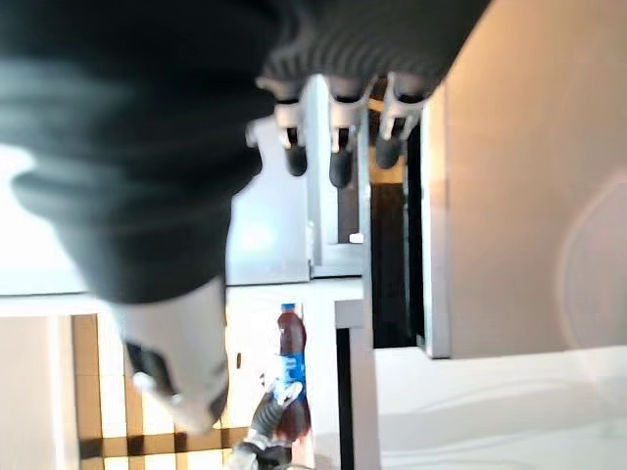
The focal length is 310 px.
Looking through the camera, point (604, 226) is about 8.2in away.
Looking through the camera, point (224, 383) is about 4.0in away.
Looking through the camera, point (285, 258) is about 21.8in away.
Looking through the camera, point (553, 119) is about 7.9in away.
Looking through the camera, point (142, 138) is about 1.9in away.
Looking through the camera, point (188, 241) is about 2.5in away.
